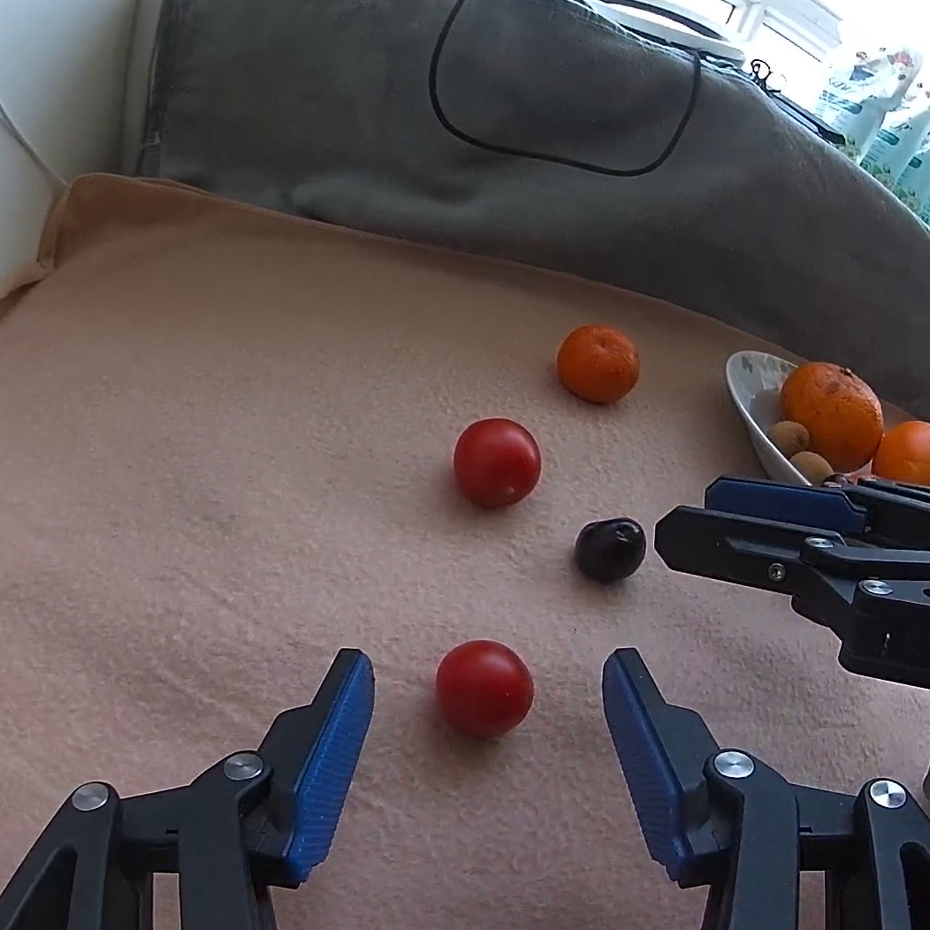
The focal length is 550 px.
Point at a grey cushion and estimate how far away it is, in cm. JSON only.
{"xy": [290, 98], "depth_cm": 23.9}
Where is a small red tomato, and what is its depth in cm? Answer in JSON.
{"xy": [482, 681], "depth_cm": 12.6}
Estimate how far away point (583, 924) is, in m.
0.105
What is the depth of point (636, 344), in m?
0.320
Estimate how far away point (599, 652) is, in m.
0.163
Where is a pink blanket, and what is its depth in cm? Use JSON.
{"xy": [163, 481], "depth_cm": 15.6}
